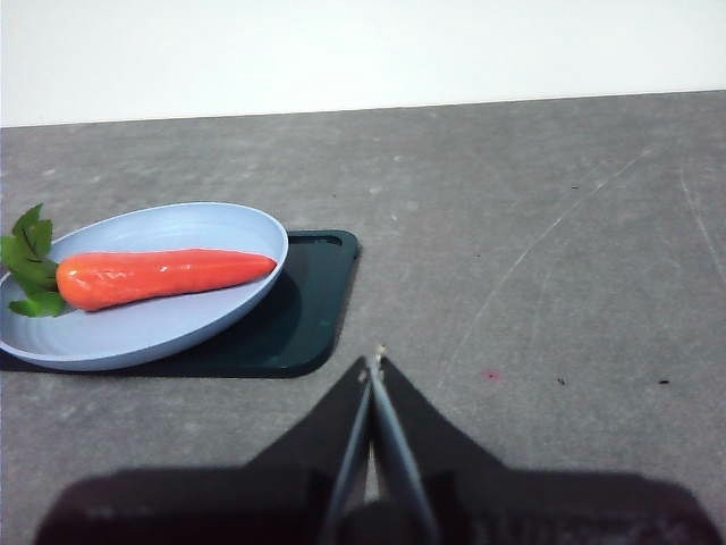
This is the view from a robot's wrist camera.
Input: Depth to pixel (456,349), please. In mm, please.
Output: 311
Input: depth of pixel (23,133)
In mm, please.
Output: 786
Input: For this photo, is pixel (484,511) or pixel (255,201) closer to the camera?
Output: pixel (484,511)
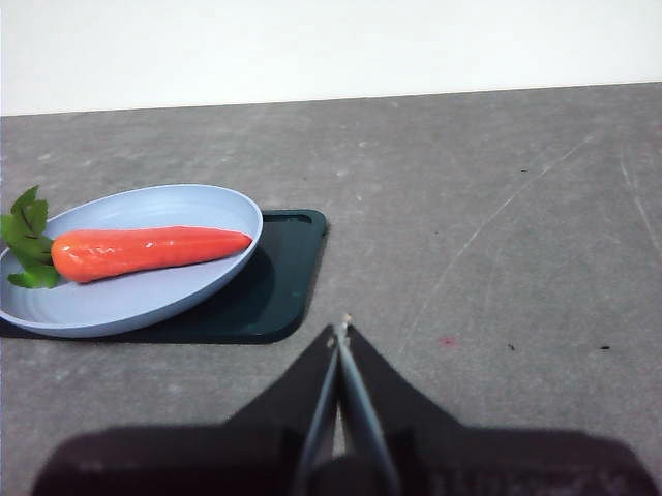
Input: Depth to pixel (218,41), please. In mm, please.
Output: 717
Input: depth of pixel (467,301)
In mm, please.
Output: 320
Input: For this photo, is pixel (551,423) or pixel (645,135) closer to the camera?
Output: pixel (551,423)
